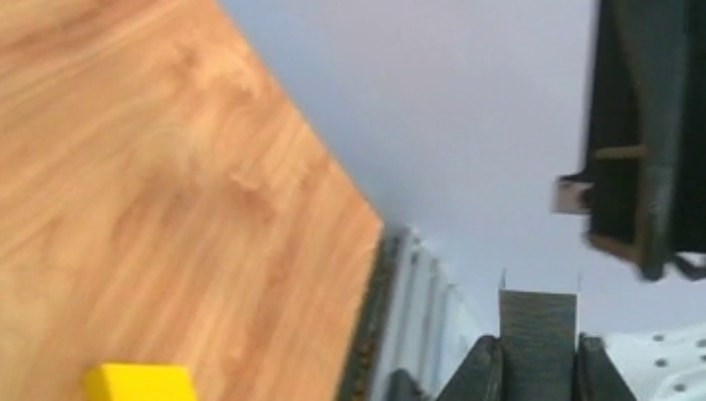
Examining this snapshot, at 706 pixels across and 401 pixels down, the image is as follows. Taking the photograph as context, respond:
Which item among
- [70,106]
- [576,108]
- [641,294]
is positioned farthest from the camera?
[641,294]

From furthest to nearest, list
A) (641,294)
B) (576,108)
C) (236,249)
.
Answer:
(641,294) → (576,108) → (236,249)

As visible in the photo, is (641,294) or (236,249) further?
(641,294)

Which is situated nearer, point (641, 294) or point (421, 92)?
point (421, 92)

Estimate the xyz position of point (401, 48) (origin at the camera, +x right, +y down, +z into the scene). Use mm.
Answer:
(44, -128, 740)

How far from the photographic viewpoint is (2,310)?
0.368 metres

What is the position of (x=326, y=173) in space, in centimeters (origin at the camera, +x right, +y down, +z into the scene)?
(-1.8, -2.1, 70.9)

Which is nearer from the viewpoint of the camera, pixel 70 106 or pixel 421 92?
pixel 70 106

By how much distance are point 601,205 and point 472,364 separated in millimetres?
100

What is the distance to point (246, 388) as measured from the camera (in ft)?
1.555

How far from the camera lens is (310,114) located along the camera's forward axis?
775 mm

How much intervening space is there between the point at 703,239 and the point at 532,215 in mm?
592

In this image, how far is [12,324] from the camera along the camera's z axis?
14.57 inches

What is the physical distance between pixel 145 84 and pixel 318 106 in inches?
9.54

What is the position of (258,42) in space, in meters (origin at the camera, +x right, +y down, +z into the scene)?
(-0.073, -0.130, 0.752)

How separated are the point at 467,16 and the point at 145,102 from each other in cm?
29.7

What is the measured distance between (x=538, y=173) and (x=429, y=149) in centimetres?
10.2

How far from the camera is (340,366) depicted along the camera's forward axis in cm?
56.8

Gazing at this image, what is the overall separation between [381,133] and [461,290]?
179 mm

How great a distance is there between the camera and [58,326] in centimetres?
38.9

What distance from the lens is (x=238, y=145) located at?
60.9 cm

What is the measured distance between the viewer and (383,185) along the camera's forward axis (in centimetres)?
79.7

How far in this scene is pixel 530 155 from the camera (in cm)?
76.8
